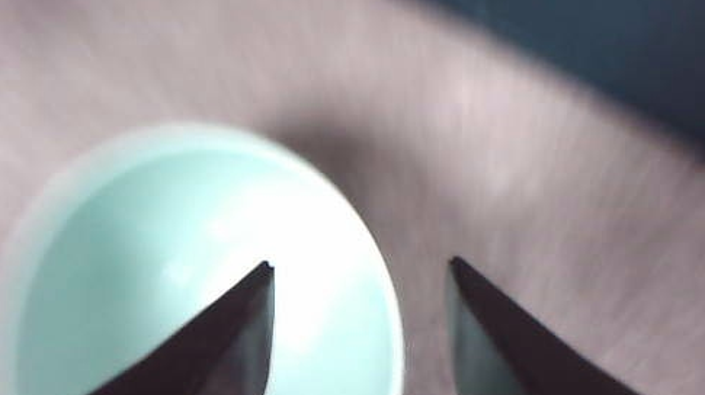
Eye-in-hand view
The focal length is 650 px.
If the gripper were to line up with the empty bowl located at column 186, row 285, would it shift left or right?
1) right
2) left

2

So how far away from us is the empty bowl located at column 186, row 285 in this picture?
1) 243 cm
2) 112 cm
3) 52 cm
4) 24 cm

4

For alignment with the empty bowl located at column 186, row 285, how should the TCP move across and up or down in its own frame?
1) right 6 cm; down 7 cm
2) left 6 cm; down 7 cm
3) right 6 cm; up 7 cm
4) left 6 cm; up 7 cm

2

